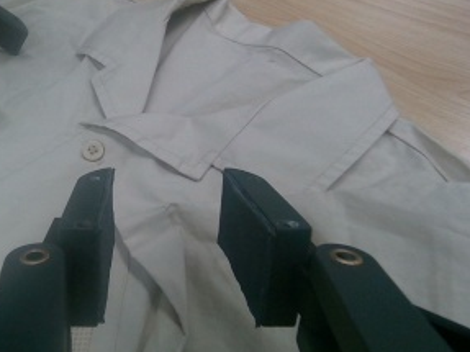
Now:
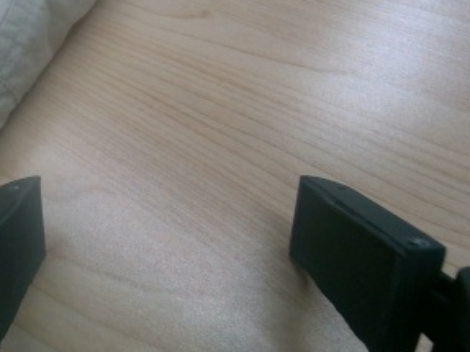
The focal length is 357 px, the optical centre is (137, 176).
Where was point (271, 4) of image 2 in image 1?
out of view
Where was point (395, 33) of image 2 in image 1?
out of view
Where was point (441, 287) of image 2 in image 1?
on the gripper
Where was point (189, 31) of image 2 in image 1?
out of view
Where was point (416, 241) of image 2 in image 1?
on the gripper
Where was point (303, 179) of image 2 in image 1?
on the gripper
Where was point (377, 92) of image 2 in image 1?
out of view
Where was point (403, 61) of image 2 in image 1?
out of view
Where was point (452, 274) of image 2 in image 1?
on the gripper
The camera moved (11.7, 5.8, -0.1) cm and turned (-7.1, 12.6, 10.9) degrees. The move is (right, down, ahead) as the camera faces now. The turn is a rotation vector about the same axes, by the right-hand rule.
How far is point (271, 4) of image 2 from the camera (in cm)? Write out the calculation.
Same point in image 1: out of view, so can't triangulate
Depth by eye ≈ 16.1 cm
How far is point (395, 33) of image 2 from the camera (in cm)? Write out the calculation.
Same point in image 1: out of view, so can't triangulate
Depth by eye ≈ 14.9 cm
